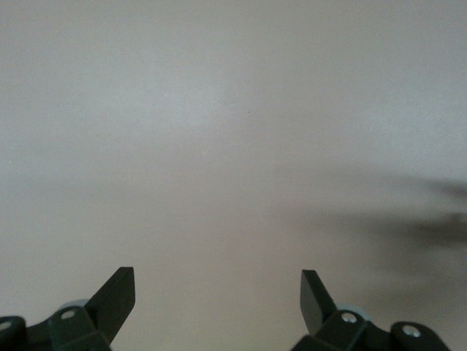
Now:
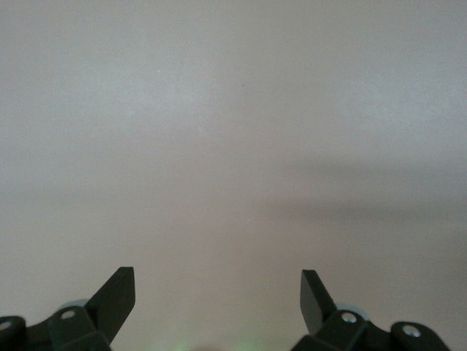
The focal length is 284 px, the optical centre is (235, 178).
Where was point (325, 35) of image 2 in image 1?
[333, 64]
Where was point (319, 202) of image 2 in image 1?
[321, 232]
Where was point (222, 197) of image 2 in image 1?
[223, 221]
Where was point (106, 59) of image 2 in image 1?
[116, 81]
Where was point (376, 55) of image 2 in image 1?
[386, 86]
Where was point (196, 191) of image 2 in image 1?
[197, 215]
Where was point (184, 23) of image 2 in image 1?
[192, 48]
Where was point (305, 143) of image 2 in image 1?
[309, 172]
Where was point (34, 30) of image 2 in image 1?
[51, 52]
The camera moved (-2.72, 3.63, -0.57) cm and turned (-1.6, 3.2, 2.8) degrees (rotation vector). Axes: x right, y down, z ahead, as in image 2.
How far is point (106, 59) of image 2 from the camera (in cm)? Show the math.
In image 1: (116, 81)
Lens distortion: small
Corrected for the turn = (116, 81) rotated by (1.6, -3.2, -2.8) degrees = (91, 76)
Parallax in y = 76 - 59 = 17 px
Pixels from centre = 76 - 178 = -102 px
Depth = (focal length · move down - pixels from centre · move ahead) / parallax = (284 · 3.63 - (-102) · (-0.57)) / 17 = (1030.92 - 58.14) / 17 = 972.78 / 17 = 57.2 cm
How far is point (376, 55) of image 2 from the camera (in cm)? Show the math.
In image 1: (386, 86)
Lens distortion: small
Corrected for the turn = (386, 86) rotated by (1.6, -3.2, -2.8) degrees = (363, 73)
Parallax in y = 73 - 55 = 18 px
Pixels from centre = 73 - 178 = -105 px
Depth = (focal length · move down - pixels from centre · move ahead) / parallax = (284 · 3.63 - (-105) · (-0.57)) / 18 = (1030.92 - 59.85) / 18 = 971.07 / 18 = 53.9 cm
